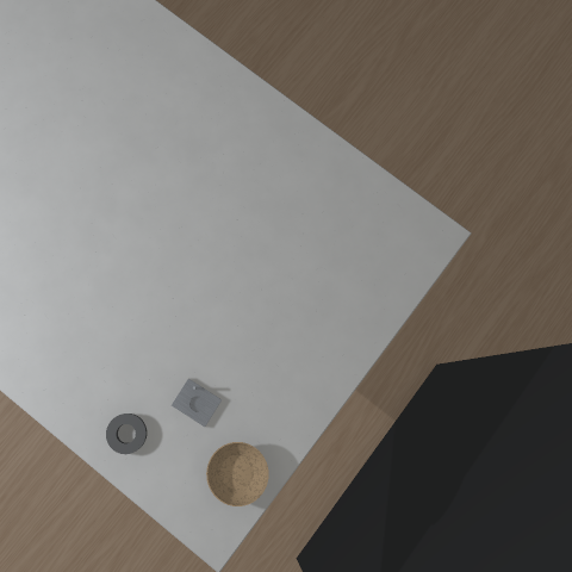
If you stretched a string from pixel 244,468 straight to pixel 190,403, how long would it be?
14.1 centimetres
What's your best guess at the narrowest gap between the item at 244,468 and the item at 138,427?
11.2 centimetres
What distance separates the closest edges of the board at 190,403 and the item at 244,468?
4.5 centimetres
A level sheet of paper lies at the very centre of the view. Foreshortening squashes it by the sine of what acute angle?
78 degrees
